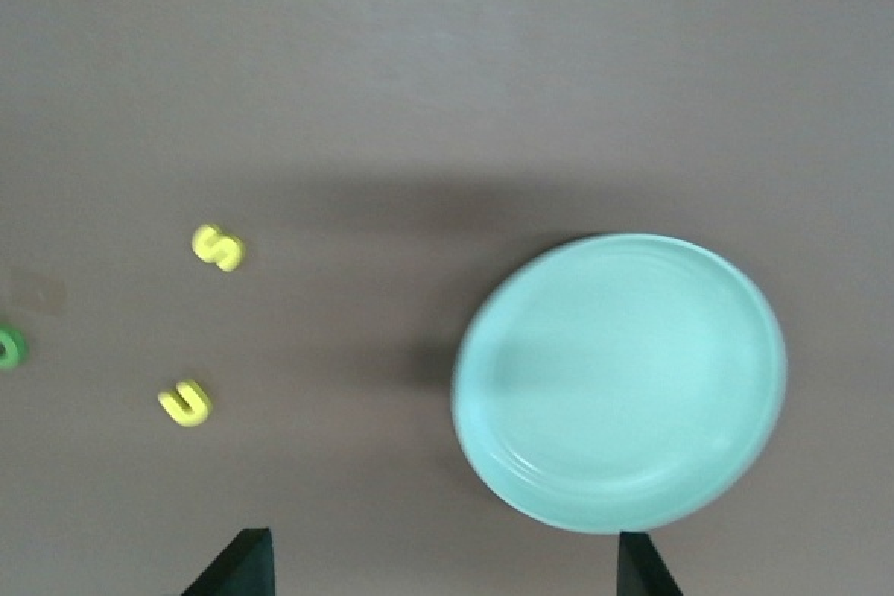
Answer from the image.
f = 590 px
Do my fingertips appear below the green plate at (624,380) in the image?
yes

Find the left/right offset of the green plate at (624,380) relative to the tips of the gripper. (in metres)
right by 0.097 m

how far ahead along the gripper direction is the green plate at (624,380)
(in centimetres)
approximately 20.8 cm

